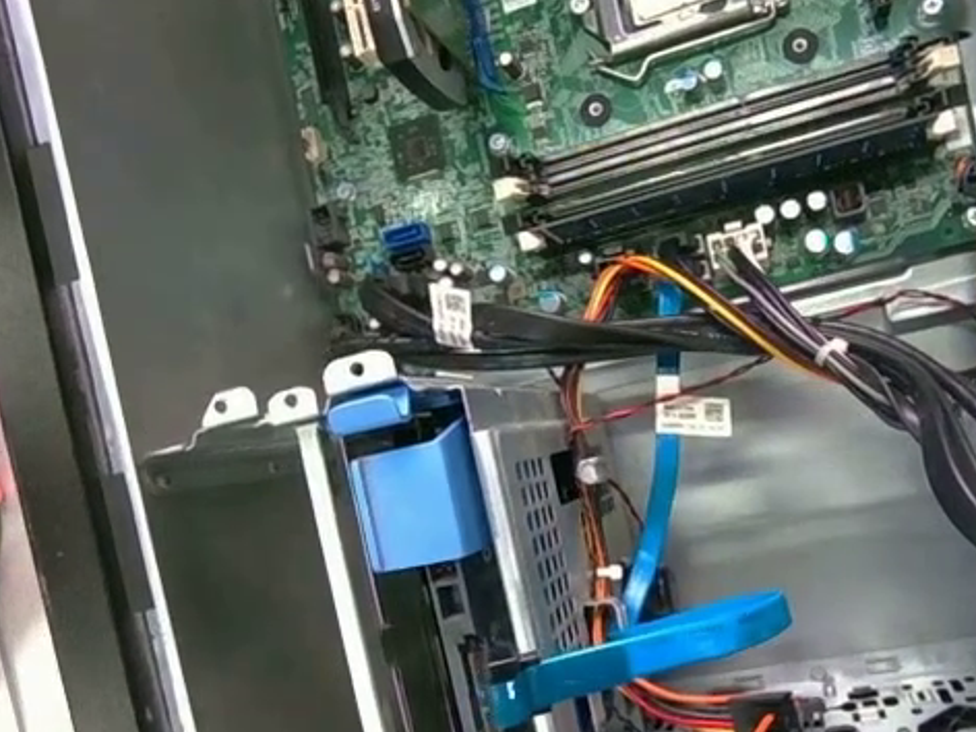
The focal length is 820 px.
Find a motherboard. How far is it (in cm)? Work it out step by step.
Pixel: (524, 118)
Endpoints: (302, 134), (972, 134)
Size in the image = 972 − 302 = 670 px
Actual size ≈ 25.0 cm
Distance from the camera = focal length × actual size / size in the image = 820 × 25.0 / 670 = 30.6 cm
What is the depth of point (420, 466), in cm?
17.9
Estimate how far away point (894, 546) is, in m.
0.31
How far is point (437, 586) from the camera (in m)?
0.18
